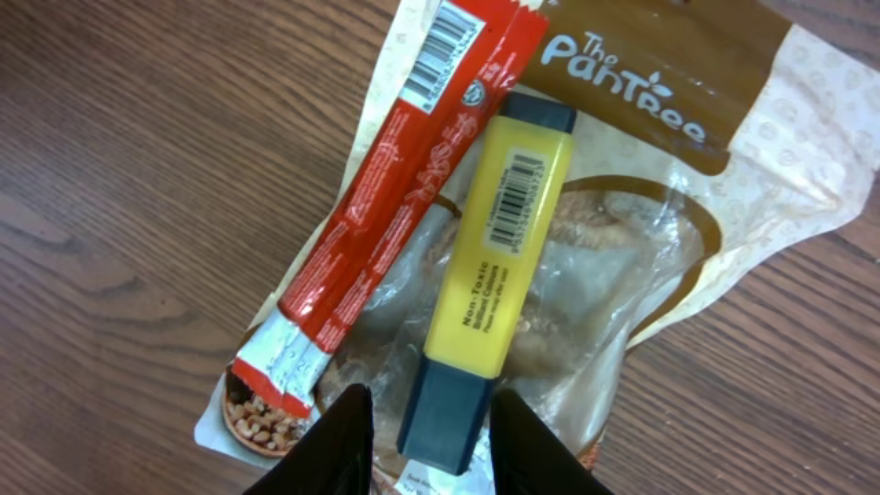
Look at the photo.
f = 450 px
Q1. The yellow marker at (527, 153) — how wide is it in reality? Use cm.
A1. 2.3

Q2. What's the end-to-end length of the yellow marker at (527, 153)? Use cm.
A2. 11.1

